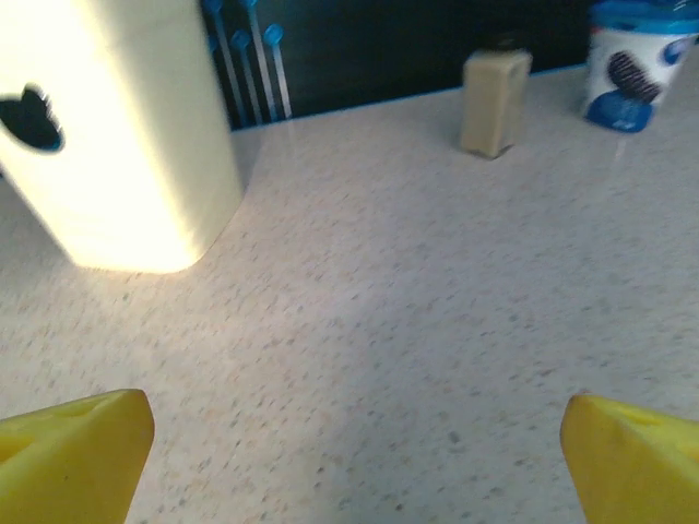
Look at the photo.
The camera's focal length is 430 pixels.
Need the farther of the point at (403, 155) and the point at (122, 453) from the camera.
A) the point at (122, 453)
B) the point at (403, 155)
B) the point at (403, 155)
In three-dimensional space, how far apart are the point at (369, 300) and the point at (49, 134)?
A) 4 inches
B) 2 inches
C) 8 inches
C) 8 inches
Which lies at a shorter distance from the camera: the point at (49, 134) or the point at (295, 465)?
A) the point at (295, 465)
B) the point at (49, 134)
A) the point at (295, 465)
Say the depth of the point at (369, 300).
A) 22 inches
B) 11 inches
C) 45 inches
B) 11 inches
